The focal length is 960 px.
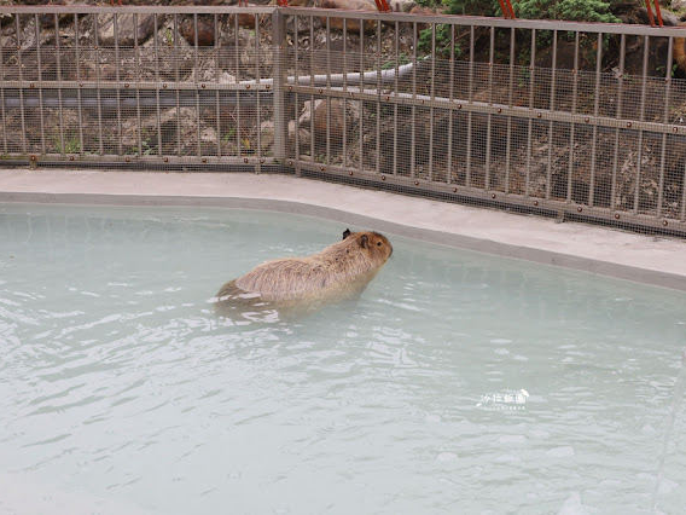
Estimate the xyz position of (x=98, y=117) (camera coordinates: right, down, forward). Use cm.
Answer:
(-369, -210, 1452)

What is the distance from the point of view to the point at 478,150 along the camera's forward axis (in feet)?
40.3

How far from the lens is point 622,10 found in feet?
45.4

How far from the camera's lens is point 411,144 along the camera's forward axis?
42.2 feet

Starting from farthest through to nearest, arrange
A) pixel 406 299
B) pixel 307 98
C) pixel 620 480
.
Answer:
1. pixel 307 98
2. pixel 406 299
3. pixel 620 480

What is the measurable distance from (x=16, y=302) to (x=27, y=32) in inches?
441

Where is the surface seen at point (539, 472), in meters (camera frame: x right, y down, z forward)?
(1.25, 1.36, 6.09)

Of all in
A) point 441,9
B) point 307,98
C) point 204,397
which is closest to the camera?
point 204,397

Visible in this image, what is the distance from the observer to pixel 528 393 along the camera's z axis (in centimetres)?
731

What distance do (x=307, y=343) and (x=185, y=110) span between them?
7.16 metres

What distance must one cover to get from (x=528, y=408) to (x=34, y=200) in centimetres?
868

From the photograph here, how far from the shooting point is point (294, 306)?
859 centimetres

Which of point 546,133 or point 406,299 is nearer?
point 406,299

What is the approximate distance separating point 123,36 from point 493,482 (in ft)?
46.2

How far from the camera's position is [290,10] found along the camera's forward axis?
1390 cm

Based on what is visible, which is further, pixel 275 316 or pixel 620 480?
pixel 275 316

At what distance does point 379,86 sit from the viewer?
13034mm

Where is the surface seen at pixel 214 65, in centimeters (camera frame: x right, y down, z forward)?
(-187, -278, 1396)

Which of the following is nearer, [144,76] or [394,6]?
[144,76]

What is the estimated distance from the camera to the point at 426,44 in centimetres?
1306

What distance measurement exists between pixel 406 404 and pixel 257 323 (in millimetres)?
1827

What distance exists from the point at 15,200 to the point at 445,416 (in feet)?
28.1

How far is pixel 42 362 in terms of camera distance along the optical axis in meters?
7.84
